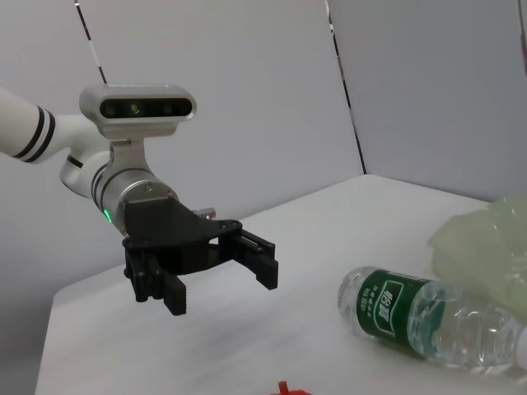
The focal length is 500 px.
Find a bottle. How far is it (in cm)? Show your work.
Position in the image: (454, 327)
Edge pixels: (423, 356), (448, 283)
Span in the image = √((448 − 423)² + (356 − 283)²) = 77 px
Actual span ≈ 6.0 cm
Distance from the camera = focal length × actual span / span in the image = 500 × 6.0 / 77 = 39.0 cm
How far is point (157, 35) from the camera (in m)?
0.826
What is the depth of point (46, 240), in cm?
83.8
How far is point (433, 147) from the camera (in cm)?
76.0
